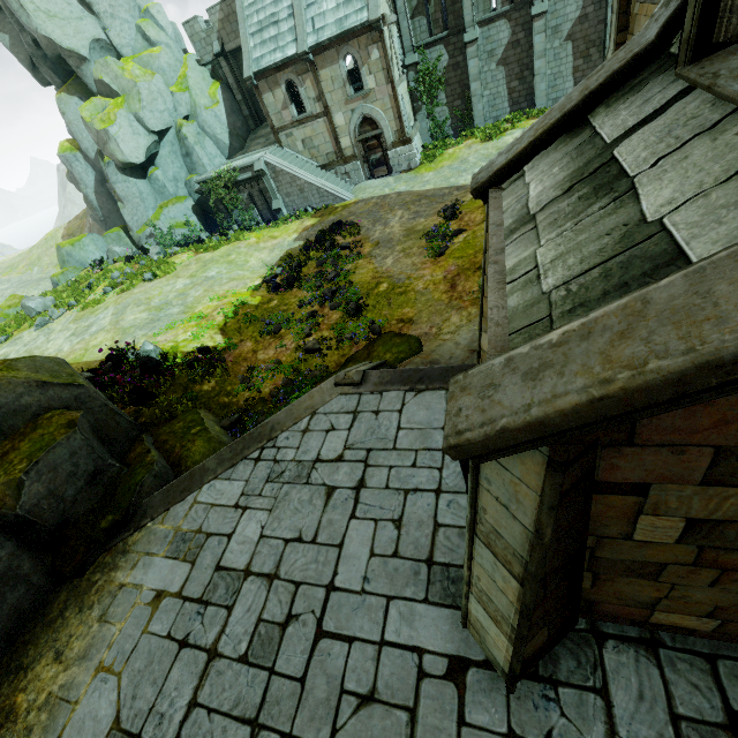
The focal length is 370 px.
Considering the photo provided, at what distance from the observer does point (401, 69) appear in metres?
23.0

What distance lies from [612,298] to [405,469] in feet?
16.9

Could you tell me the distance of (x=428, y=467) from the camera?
6.66 m

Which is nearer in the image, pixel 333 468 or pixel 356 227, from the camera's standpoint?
pixel 333 468

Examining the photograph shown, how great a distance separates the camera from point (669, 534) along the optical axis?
9.02 ft

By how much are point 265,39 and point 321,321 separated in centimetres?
1953

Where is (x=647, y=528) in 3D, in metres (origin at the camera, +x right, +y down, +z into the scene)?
(2.08, 1.19, 2.76)

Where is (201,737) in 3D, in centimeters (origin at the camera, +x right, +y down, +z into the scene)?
(-220, 483, 484)

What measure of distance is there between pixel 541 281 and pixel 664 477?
5.13ft

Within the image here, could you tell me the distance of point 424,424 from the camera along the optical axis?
7.38m

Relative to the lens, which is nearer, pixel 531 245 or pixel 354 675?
pixel 531 245

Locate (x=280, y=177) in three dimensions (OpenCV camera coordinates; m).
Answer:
(-5.64, -12.28, 23.61)

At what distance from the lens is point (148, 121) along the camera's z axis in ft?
78.7

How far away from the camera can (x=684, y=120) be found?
110 inches

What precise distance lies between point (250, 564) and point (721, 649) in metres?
6.32

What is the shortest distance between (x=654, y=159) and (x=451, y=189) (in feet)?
61.3

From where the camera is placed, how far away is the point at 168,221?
26.7m

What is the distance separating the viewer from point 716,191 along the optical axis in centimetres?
214

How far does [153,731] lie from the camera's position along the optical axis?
5.05 m

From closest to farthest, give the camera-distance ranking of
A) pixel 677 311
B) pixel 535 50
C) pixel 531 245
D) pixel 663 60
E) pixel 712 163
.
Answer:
pixel 677 311 → pixel 712 163 → pixel 531 245 → pixel 663 60 → pixel 535 50

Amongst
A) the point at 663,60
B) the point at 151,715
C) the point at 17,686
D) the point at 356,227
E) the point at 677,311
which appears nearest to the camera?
the point at 677,311

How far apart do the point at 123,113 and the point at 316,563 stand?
29.8 meters

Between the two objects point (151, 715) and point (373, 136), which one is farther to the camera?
point (373, 136)
